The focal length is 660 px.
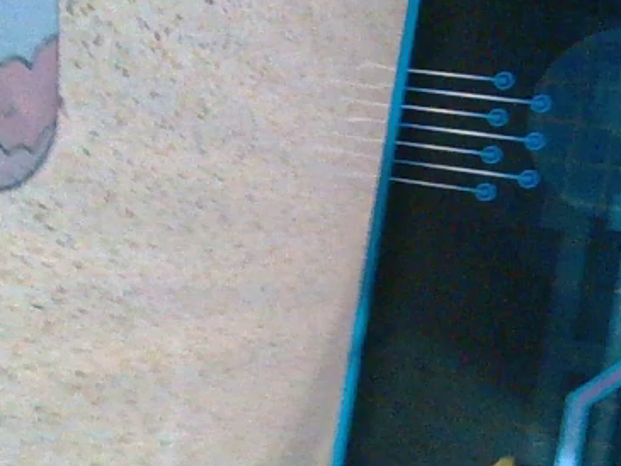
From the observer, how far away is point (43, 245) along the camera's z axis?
23.5 centimetres

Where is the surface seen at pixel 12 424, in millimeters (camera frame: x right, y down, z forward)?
(-99, 64, 233)

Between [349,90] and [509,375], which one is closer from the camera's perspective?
[349,90]

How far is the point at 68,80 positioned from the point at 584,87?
51.1 cm

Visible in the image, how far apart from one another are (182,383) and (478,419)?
1.227 feet

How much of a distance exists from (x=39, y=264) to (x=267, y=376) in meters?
0.222

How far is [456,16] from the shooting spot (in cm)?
65.8

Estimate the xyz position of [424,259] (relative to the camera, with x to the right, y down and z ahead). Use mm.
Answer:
(113, 26, 647)

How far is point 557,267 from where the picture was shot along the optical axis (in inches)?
23.65

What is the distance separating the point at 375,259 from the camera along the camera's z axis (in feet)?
2.162

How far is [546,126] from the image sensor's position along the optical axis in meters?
0.616

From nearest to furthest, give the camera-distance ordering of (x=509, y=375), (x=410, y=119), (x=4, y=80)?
(x=4, y=80) < (x=509, y=375) < (x=410, y=119)

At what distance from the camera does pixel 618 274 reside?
22.86 inches

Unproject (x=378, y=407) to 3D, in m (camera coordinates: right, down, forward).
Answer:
(0.068, 0.173, 0.649)

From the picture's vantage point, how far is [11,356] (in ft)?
0.748

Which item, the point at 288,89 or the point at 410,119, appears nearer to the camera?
the point at 288,89

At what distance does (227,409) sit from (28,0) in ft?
0.980

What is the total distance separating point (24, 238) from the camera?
22.7 cm

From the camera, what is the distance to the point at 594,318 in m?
0.584

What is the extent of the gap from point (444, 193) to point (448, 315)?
12.0 centimetres

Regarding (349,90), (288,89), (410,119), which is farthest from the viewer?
(410,119)

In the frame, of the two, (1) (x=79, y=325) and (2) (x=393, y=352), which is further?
(2) (x=393, y=352)

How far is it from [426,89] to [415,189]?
102mm
